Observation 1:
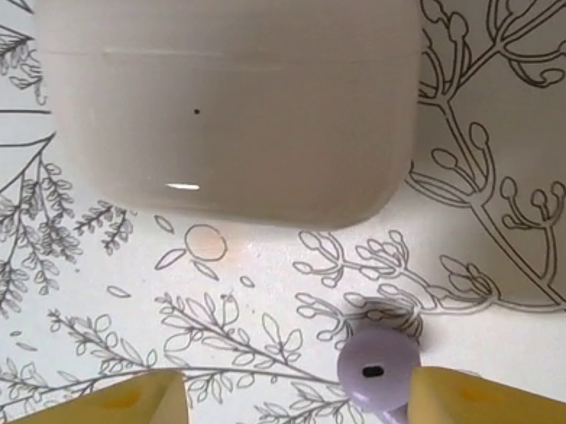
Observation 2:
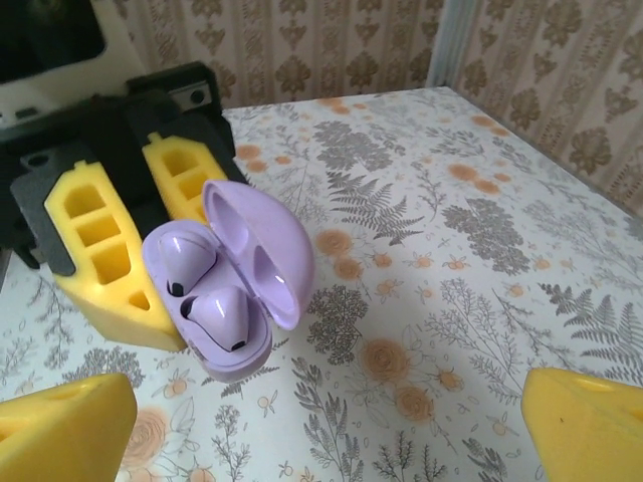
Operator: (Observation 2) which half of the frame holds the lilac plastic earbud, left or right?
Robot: left
